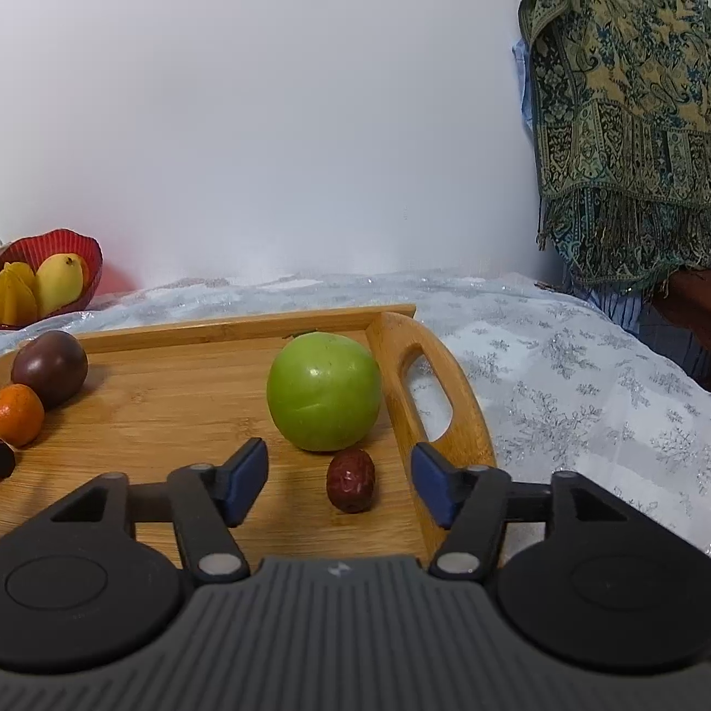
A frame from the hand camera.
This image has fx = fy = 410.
**Now find how far the green apple @ column 322, row 381 is from the bamboo serving tray @ column 168, row 398. Tell me briefly.**
It's about 5.2 inches.

**closer one? the bamboo serving tray @ column 168, row 398 / the patterned green shawl @ column 641, row 99
Tell me briefly.**
Pretty sure it's the bamboo serving tray.

**Check whether the width of the green apple @ column 322, row 381 is under 1 inch.**
no

